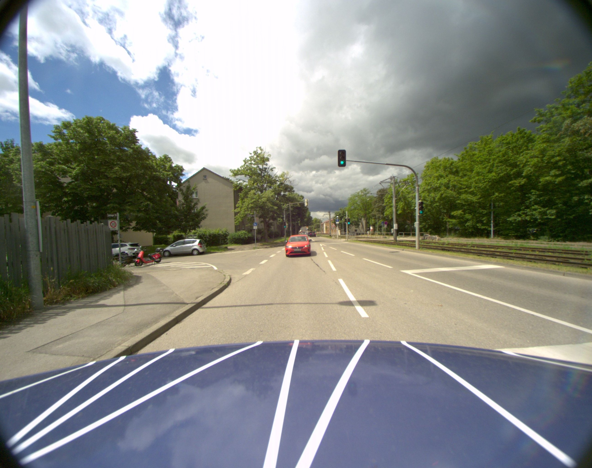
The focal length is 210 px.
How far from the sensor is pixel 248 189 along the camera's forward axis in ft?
88.4

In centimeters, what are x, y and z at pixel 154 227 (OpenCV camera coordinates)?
(-1589, -97, 2314)

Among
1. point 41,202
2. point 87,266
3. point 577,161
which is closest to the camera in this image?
point 87,266

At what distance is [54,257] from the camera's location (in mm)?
4790

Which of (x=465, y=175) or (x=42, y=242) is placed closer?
(x=42, y=242)

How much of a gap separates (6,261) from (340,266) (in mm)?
9932

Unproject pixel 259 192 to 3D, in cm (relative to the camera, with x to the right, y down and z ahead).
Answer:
(-530, -610, 2922)

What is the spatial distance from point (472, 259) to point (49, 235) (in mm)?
15041

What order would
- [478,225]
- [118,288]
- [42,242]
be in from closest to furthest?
1. [42,242]
2. [118,288]
3. [478,225]

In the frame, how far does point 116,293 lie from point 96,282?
0.57 m

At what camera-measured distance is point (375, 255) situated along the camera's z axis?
44.7ft

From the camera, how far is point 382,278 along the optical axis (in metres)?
7.38

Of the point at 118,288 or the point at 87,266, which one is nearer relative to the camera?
the point at 87,266

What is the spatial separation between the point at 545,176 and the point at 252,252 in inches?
1106

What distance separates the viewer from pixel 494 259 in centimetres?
1021

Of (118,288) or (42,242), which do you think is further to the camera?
(118,288)

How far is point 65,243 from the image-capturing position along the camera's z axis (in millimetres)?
5135

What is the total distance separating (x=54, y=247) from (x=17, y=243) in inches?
31.9

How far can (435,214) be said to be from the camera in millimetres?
39292

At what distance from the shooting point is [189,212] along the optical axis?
23610 mm

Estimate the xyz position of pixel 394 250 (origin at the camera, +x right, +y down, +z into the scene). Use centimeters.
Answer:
(693, 100, 1482)

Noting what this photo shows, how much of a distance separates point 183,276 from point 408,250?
1360 cm

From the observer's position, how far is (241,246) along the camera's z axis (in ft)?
90.4
